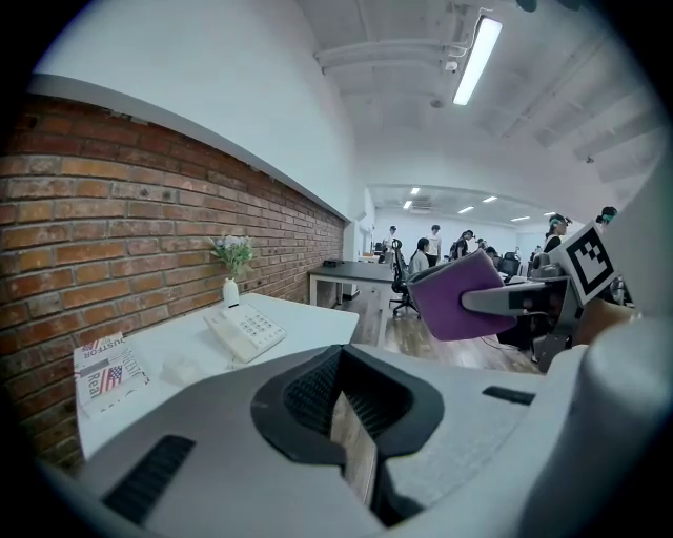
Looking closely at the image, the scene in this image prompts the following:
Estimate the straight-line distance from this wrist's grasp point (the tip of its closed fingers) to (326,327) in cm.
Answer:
44.3

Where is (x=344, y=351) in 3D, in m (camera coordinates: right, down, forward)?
(0.004, 0.056, 0.098)

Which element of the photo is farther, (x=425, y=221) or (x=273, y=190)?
(x=425, y=221)

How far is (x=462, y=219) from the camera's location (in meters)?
3.930

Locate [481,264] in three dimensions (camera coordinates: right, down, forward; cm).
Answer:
(17.8, -0.4, 15.9)

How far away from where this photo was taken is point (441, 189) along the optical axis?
7.618ft

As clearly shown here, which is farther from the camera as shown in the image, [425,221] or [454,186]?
[425,221]

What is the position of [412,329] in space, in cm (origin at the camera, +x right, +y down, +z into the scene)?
(98.6, 82.2, 191.9)

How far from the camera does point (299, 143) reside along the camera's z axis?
0.883m

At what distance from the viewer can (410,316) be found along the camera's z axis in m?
2.295

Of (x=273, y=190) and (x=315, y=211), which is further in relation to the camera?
(x=315, y=211)

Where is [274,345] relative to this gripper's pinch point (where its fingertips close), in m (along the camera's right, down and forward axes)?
(-0.184, 0.162, 0.288)

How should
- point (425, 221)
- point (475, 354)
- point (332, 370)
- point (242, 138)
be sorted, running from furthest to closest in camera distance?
1. point (425, 221)
2. point (475, 354)
3. point (242, 138)
4. point (332, 370)

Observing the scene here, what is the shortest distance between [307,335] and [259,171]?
90.9 centimetres

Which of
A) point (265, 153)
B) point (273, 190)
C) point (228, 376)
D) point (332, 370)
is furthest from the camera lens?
point (273, 190)

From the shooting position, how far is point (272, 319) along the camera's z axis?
0.541 m

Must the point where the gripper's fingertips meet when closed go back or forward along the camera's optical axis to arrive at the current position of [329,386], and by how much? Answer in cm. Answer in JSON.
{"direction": "back", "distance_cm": 2.3}

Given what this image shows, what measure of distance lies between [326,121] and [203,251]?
1.577m

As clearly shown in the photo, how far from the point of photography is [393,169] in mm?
2377

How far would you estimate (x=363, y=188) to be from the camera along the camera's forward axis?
2582 mm

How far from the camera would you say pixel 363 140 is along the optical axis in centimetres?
240.3

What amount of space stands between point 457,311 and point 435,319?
0.035 m

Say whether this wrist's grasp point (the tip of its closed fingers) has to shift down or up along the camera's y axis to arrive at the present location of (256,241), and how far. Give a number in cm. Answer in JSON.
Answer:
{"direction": "up", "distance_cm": 20.6}

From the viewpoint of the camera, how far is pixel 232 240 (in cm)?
58.4

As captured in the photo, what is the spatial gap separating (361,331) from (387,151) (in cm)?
291.1

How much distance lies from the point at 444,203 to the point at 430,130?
2.482 m

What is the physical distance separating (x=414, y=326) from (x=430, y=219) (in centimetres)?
358.3
